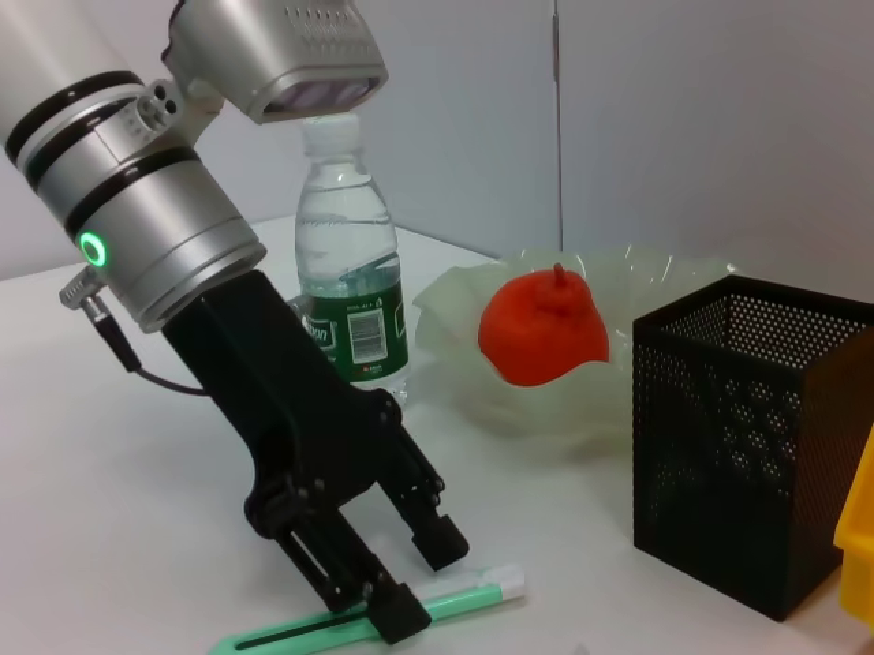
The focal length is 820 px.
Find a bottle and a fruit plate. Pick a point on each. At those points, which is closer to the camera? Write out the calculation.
Bottle: pixel (350, 307), depth: about 47.1 cm
Fruit plate: pixel (635, 280), depth: about 58.6 cm
Compare the depths: 47.1 < 58.6
Closer: bottle
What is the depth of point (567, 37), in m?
0.624
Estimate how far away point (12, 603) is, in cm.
37.4
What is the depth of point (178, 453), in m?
0.488
